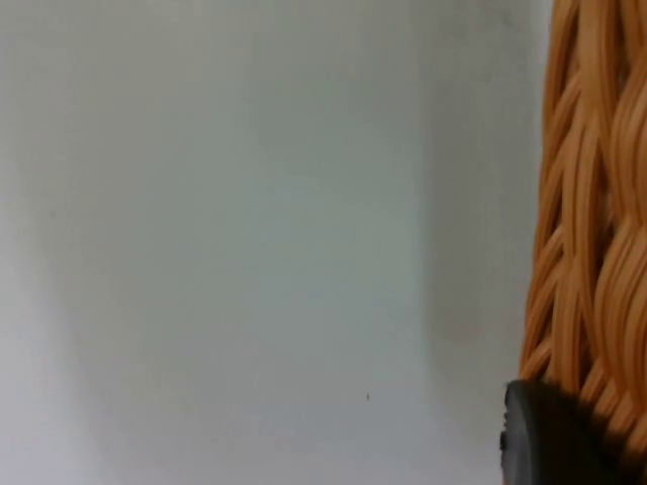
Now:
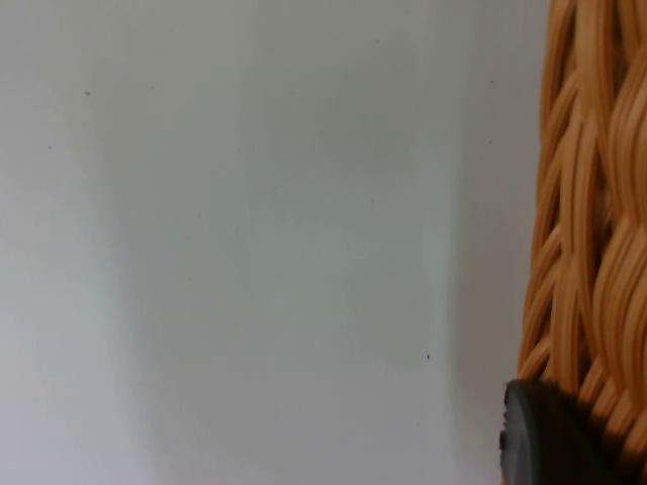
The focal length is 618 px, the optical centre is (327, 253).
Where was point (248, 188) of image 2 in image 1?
[195, 271]
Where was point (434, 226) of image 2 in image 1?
[359, 286]
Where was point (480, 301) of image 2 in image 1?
[408, 344]
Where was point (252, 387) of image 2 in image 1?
[213, 439]
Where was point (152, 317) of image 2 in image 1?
[121, 388]
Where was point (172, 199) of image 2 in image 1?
[130, 287]
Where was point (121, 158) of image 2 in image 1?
[85, 258]
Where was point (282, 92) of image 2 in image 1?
[217, 190]
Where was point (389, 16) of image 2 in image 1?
[301, 121]
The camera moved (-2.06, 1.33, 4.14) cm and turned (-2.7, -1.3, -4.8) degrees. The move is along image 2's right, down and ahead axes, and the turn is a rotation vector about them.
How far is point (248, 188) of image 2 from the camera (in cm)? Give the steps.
In image 1: (195, 271)
Lens distortion: small
Corrected for the turn = (195, 271) rotated by (2.7, 1.3, 4.8) degrees = (210, 231)
Disparity in y = 231 - 188 = 43 px
Pixels from centre = 231 - 253 = -22 px
Depth = (focal length * move down - pixels from centre * move ahead) / disparity = (618 * 1.33 - (-22) * 4.14) / 43 = (821.94 - (-91.08)) / 43 = 913.02 / 43 = 21.2 cm
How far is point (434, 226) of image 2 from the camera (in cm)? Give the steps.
In image 1: (359, 286)
Lens distortion: small
Corrected for the turn = (359, 286) rotated by (2.7, 1.3, 4.8) degrees = (371, 260)
Disparity in x = 371 - 434 = -63 px
Pixels from centre = 371 - 327 = 44 px
Depth = (focal length * move right - pixels from centre * move ahead) / disparity = (618 * (-2.06) - 44 * 4.14) / (-63) = (-1273.08 - 182.16) / (-63) = -1455.24 / (-63) = 23.1 cm
